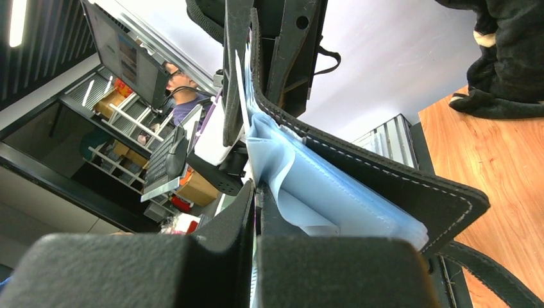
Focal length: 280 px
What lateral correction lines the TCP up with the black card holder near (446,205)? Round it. right 6 cm
